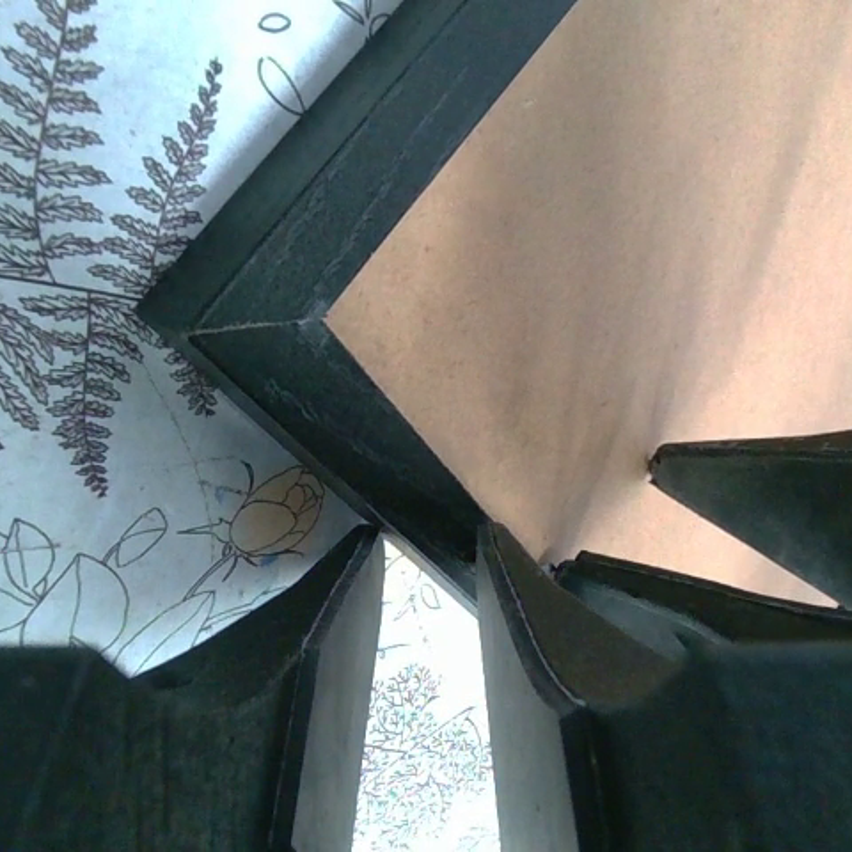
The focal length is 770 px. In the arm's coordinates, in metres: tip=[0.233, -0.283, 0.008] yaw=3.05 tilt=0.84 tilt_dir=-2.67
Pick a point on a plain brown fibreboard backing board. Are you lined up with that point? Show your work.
Plain brown fibreboard backing board: at (675, 265)
Going straight down, the gripper lands at: (425, 530)
Offset right in the image ≈ 0.082 m
Offset up in the image ≈ 0.038 m
Image right, in the arm's axes = (cos(yaw), sin(yaw)) = (cos(3.05), sin(3.05)) = (-0.996, 0.091)
Image up, in the arm's axes = (-sin(yaw), cos(yaw)) = (-0.091, -0.996)
Move = offset right × image right + offset up × image up = 0.082 × (-0.996, 0.091) + 0.038 × (-0.091, -0.996) = (-0.085, -0.030) m
Goal = tip + move = (0.233, -0.283) + (-0.085, -0.030) = (0.148, -0.313) m
Length of the move = √((-0.085)² + (-0.030)²) = 0.090 m
Lined up (within 0.02 m)? 0.090 ≥ 0.02, so no
